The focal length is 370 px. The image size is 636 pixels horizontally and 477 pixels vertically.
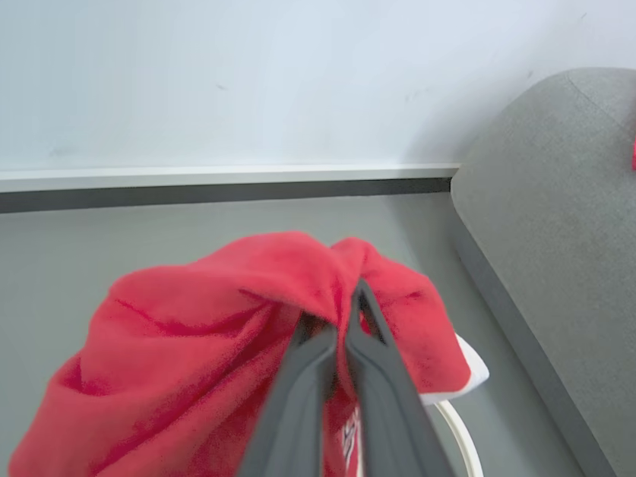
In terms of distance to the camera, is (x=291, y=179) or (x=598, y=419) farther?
(x=291, y=179)

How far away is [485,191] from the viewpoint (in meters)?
0.515

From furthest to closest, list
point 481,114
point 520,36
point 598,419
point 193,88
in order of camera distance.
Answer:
point 481,114
point 520,36
point 193,88
point 598,419

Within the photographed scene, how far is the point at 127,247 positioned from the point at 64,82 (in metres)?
0.219

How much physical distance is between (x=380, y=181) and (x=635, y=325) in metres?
0.454

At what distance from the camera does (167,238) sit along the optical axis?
0.561 m

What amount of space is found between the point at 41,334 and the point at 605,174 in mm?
657

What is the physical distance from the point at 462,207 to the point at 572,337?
0.778 feet

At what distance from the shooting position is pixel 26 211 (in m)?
0.535

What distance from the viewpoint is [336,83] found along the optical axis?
52.6 centimetres

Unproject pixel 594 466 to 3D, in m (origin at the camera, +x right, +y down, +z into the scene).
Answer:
(0.331, 0.273, 0.405)

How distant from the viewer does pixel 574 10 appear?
532mm

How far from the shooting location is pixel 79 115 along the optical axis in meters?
0.461

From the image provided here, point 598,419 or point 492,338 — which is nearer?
point 598,419

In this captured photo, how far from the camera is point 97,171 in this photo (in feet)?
1.713

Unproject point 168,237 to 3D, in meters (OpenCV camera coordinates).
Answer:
(-0.223, -0.002, 0.563)

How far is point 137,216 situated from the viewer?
1.881 ft

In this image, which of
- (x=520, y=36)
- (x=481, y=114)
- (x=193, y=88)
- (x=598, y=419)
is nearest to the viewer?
(x=598, y=419)

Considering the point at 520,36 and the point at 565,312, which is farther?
the point at 520,36

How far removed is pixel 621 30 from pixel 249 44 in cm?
60.2

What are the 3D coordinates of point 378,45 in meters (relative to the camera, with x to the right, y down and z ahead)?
(0.080, -0.256, 0.500)

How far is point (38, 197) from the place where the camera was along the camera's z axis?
20.63 inches

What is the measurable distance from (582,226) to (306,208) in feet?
1.356
